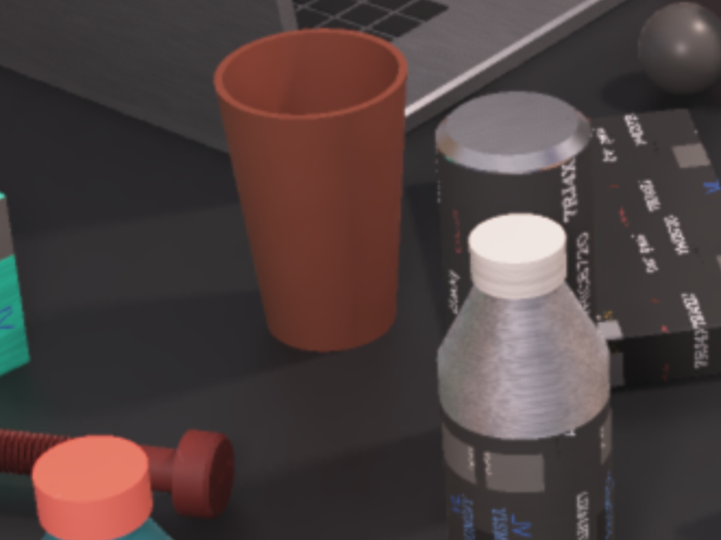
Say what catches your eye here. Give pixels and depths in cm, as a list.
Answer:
- bolt (170, 469): 110.3 cm

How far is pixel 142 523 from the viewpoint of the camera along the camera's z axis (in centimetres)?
82.9

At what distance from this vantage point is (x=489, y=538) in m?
1.015

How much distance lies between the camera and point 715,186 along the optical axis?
1.244m

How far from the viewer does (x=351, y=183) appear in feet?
3.794

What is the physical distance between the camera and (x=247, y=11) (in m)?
1.267

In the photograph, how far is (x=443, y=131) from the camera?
41.95 inches

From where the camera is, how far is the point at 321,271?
1.177 meters
